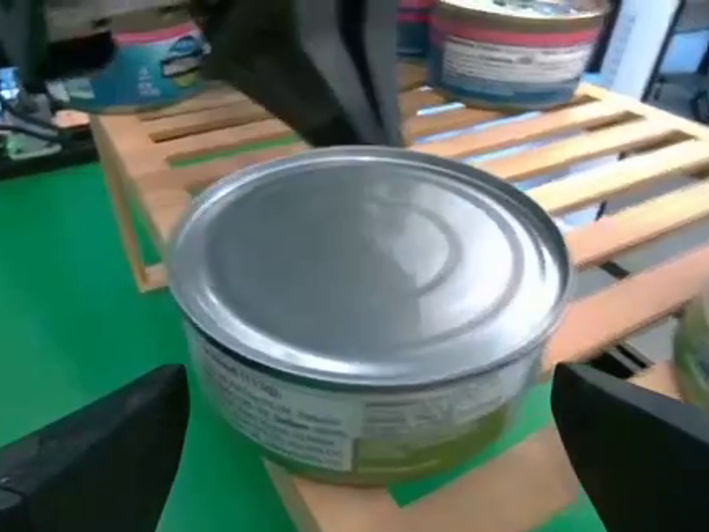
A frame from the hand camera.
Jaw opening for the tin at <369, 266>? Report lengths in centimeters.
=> I'd say 8.0 cm.
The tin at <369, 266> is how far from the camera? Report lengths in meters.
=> Maybe 0.112 m.
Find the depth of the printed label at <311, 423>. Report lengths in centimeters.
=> 9.7 cm, roughly.
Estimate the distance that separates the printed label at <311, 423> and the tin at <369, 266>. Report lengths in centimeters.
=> The distance is about 3.5 cm.
